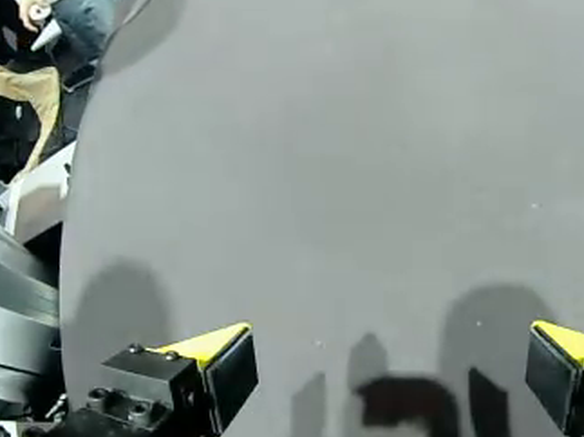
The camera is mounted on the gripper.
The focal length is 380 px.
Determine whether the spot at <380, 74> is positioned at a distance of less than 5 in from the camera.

nope

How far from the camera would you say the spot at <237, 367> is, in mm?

approximately 100 mm

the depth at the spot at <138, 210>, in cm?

approximately 33.3 cm

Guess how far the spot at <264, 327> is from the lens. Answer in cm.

approximately 24.9 cm

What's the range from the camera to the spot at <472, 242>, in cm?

approximately 22.1 cm

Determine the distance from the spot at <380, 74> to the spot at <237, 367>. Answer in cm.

approximately 27.3 cm

